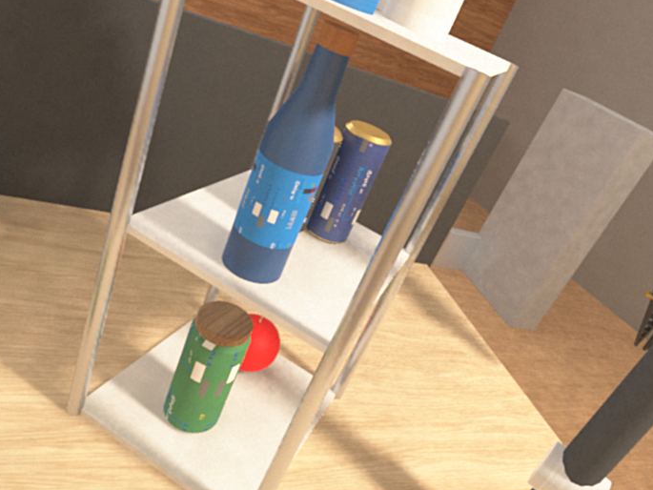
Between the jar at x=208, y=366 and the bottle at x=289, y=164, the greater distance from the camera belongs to the jar.
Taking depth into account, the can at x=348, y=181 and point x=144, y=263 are 45.8 centimeters apart.
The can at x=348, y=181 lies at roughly 58.7 centimeters from the camera.
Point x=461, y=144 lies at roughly 61.9 centimeters from the camera.
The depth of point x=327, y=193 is 60.2 centimeters.
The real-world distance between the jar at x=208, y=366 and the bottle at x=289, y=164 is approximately 26.1 centimeters.
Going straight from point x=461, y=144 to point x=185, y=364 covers 39.4 centimeters.
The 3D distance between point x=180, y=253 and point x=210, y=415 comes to 23.0 centimeters.
